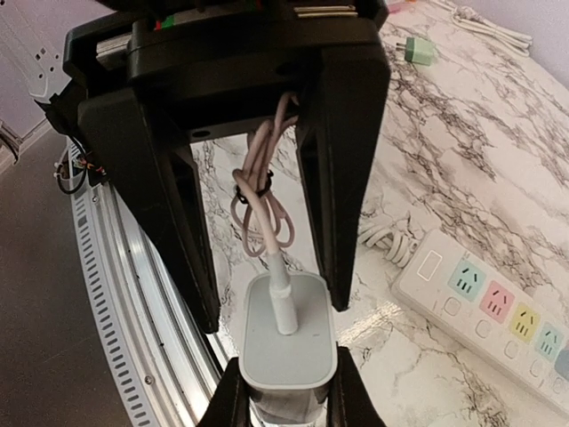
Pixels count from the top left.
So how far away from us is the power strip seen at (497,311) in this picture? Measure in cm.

23.7 centimeters or so.

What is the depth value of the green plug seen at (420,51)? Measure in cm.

Maybe 40.1 centimeters.

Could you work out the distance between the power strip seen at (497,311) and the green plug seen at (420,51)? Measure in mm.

They're about 386 millimeters apart.

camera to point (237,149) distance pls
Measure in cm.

40.4 centimeters from the camera.

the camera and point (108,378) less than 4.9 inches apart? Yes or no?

No

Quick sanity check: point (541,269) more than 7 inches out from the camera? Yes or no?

Yes

